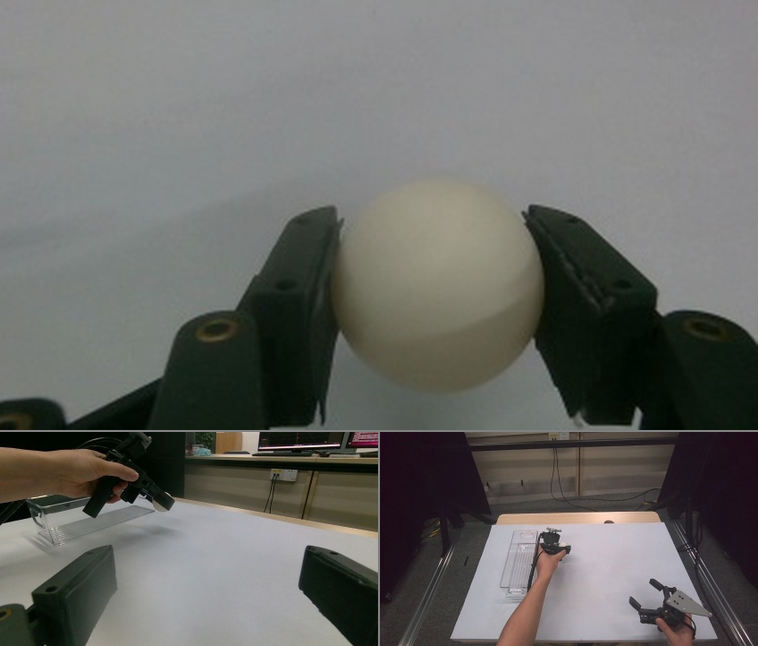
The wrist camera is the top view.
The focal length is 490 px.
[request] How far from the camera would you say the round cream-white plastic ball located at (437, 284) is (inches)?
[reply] About 3.0 in.
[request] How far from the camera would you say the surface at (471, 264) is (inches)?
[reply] About 3.0 in.
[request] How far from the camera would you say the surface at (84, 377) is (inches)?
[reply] About 5.1 in.
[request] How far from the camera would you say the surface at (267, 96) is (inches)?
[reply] About 7.2 in.
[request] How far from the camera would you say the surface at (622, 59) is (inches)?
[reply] About 8.8 in.
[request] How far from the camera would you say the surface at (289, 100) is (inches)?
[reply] About 7.2 in.
